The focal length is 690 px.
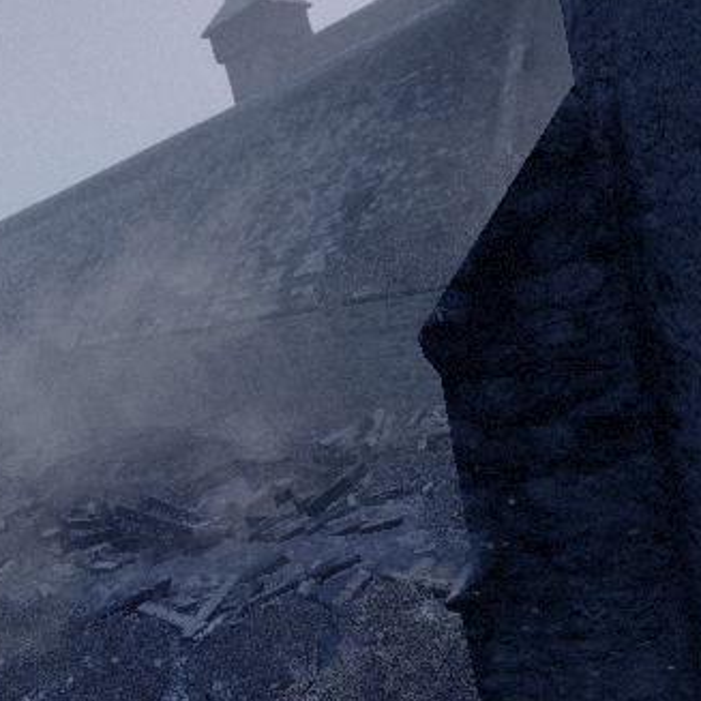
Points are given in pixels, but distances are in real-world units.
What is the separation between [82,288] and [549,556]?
23283 millimetres

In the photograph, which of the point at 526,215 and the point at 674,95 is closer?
the point at 674,95

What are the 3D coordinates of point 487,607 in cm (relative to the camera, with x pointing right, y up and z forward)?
(90, -175, 465)

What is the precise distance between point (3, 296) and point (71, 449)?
12.5 m

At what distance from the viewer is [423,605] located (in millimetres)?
8160

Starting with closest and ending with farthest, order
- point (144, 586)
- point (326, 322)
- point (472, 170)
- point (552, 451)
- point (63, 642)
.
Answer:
point (552, 451) → point (63, 642) → point (144, 586) → point (472, 170) → point (326, 322)

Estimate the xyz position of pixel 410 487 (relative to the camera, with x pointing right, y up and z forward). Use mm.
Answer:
(941, -2326, 11470)

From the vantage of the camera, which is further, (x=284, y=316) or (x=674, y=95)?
(x=284, y=316)

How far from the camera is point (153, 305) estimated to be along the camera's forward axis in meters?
20.8

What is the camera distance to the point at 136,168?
89.7 ft

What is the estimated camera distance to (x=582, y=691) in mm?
4610

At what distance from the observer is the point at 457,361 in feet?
13.8

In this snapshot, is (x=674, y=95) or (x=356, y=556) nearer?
(x=674, y=95)

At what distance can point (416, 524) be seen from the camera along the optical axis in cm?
1055

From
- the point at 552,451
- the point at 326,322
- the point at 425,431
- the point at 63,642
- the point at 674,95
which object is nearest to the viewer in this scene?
the point at 674,95

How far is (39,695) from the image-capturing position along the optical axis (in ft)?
27.1

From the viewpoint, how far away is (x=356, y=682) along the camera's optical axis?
21.5ft

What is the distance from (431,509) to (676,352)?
673cm

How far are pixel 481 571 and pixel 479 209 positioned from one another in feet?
35.4

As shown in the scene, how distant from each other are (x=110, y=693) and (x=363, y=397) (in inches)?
389

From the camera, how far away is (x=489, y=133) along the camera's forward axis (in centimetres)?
1568

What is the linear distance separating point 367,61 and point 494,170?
312 inches

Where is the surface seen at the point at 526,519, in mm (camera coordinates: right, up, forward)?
(1077, -1081, 4391)
